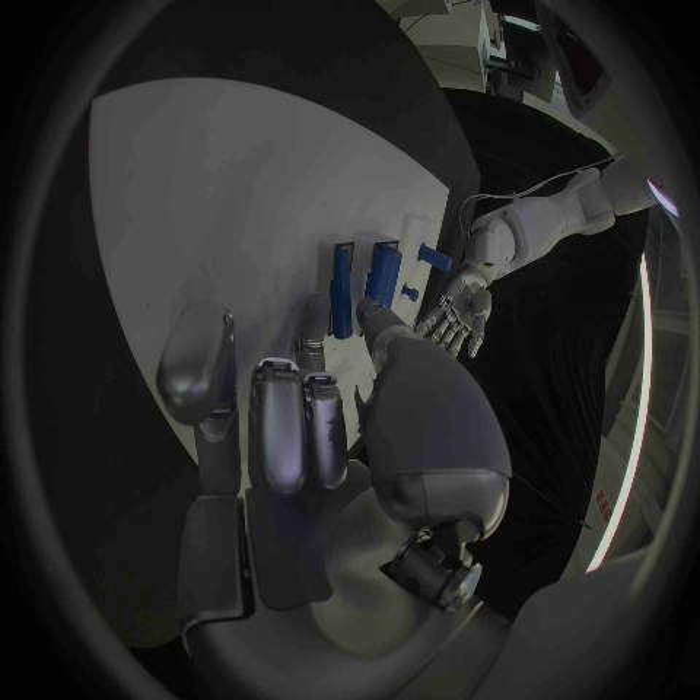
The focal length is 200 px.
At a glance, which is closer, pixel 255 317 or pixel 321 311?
pixel 255 317

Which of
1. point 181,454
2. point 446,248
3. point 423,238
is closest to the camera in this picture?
point 181,454

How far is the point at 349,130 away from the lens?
10.3 cm

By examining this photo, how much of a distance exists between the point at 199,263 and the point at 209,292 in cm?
1.4

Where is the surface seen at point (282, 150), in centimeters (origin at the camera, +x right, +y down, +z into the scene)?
(-3.4, -8.5, 8.1)

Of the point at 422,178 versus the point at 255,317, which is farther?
the point at 422,178

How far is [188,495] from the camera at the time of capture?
0.121 metres

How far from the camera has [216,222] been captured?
0.074 metres

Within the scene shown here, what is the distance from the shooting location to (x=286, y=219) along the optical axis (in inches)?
4.04

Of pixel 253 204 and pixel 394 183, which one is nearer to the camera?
pixel 253 204

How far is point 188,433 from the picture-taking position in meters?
0.105

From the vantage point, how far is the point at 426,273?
325 mm

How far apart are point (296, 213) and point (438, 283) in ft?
1.354

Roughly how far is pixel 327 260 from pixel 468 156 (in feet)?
1.445

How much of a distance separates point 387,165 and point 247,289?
0.146m

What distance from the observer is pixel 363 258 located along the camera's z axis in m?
0.171

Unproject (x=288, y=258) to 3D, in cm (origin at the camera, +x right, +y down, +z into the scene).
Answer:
(-3.6, -4.6, 11.6)

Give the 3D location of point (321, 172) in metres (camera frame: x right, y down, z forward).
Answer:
(-0.015, -0.089, 0.105)

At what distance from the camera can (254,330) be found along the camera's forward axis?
0.386 ft

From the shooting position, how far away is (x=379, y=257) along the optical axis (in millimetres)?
145

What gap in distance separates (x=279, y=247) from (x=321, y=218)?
3.5 cm

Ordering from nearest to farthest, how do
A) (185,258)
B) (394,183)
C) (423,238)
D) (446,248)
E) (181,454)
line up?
(185,258) → (181,454) → (394,183) → (423,238) → (446,248)

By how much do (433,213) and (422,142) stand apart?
10.4cm
